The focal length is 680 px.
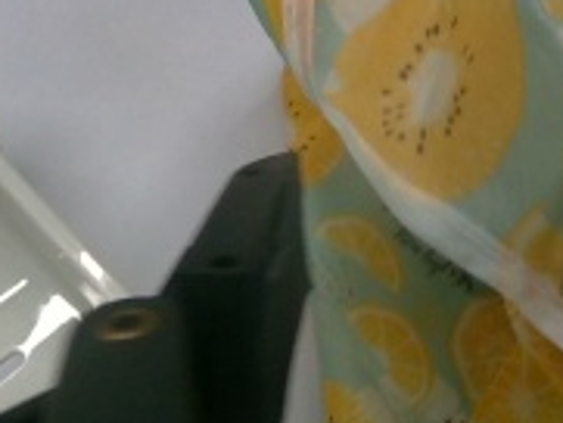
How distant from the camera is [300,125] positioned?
0.23 metres

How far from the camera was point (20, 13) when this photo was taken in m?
0.23

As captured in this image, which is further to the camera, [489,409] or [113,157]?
[113,157]

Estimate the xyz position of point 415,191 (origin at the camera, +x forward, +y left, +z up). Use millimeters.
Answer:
(122, -25, 4)

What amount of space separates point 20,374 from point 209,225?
0.436 feet

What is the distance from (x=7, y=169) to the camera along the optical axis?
0.580 feet

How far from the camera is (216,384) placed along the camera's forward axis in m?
0.08

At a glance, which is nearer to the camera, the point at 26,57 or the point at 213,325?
the point at 213,325

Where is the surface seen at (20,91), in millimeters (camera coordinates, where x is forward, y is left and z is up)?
(221, 80, 38)

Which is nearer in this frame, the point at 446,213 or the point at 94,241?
the point at 446,213

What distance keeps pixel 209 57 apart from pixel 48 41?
0.05m

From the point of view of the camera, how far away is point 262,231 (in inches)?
3.30

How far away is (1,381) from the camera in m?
0.20

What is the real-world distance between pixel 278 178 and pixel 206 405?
0.03 metres

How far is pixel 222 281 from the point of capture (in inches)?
2.96

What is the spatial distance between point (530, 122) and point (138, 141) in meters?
0.15

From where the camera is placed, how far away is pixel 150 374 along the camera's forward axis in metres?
0.07

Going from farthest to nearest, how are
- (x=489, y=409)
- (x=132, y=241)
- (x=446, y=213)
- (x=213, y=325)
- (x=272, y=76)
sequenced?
(x=272, y=76), (x=132, y=241), (x=489, y=409), (x=446, y=213), (x=213, y=325)

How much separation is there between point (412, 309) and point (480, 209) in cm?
9.1

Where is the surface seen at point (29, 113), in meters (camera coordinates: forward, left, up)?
(0.220, 0.077, 0.031)

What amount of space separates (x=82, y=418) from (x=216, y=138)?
0.17 meters

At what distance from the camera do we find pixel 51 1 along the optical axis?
23.2 centimetres

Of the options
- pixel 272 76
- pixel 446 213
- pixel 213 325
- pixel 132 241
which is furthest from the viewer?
pixel 272 76
